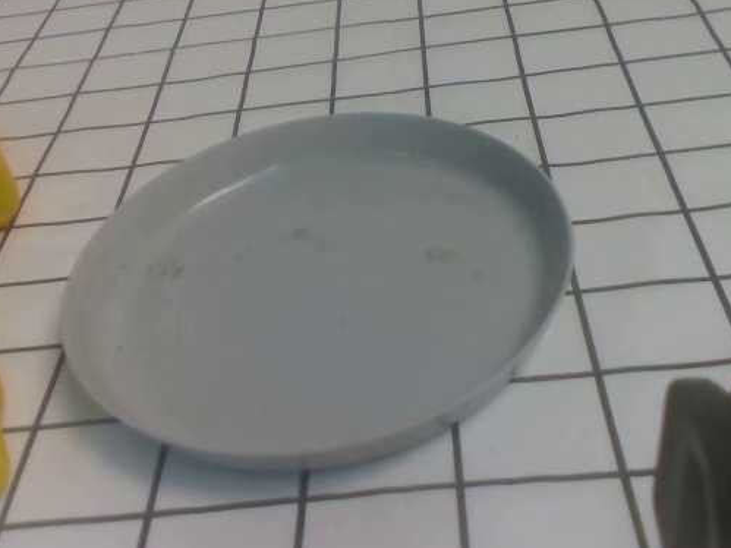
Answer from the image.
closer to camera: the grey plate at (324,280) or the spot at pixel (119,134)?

The grey plate at (324,280) is in front.

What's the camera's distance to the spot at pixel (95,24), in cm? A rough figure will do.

About 62cm.

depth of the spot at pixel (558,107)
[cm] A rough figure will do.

It's about 46cm away.

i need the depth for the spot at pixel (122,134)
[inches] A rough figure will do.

The spot at pixel (122,134) sits about 20in away.

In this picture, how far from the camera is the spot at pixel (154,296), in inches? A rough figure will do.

About 15in.

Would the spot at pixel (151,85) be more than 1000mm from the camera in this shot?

no

